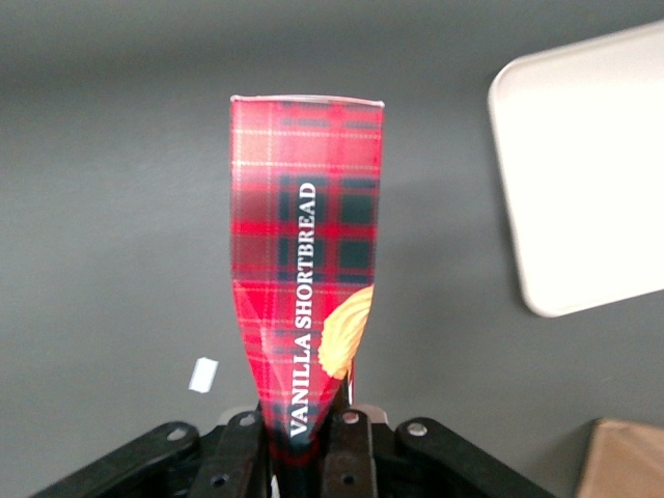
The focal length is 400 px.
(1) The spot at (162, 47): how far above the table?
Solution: 0.000 m
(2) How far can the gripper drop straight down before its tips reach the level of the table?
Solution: 0.257 m
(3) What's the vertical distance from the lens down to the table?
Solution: 0.411 m
